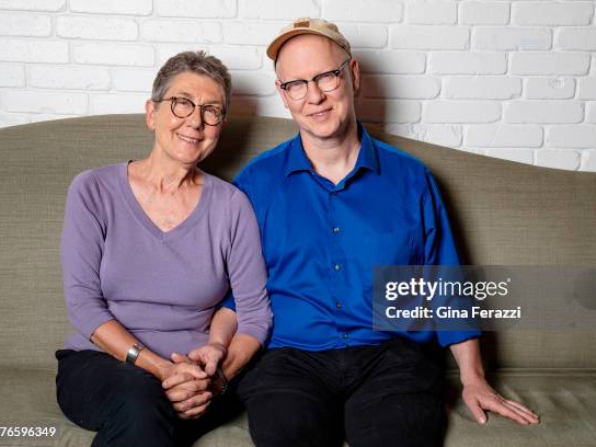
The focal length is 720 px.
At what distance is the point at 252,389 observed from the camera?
167 centimetres

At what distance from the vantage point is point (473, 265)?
6.93 feet

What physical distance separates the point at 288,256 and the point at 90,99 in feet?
3.00

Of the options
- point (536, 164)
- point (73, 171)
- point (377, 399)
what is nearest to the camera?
point (377, 399)

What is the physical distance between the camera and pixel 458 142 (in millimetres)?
2417

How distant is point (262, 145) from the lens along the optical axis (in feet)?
7.01

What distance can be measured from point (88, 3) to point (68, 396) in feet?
4.04

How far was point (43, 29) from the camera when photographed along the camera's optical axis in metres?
2.24

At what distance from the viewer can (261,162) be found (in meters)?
1.97

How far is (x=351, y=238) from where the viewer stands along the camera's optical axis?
1827mm

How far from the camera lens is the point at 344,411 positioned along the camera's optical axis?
5.37 ft

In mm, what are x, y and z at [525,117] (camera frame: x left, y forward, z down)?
(-766, 2413, -356)

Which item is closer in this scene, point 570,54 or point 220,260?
point 220,260

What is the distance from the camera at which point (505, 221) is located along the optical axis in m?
2.12

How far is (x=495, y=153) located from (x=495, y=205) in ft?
1.19

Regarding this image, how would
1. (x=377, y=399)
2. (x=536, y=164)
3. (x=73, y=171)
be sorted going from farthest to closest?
(x=536, y=164), (x=73, y=171), (x=377, y=399)

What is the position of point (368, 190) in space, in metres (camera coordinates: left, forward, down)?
(-0.18, 1.87, -0.09)

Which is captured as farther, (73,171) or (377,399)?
(73,171)

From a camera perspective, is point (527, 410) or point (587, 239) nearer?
point (527, 410)

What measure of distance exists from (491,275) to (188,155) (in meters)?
0.95

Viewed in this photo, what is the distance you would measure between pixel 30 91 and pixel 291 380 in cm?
130

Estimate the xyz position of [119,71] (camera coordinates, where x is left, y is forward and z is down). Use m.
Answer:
(0.56, 2.28, -0.48)

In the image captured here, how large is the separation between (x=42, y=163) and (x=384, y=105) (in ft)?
3.53
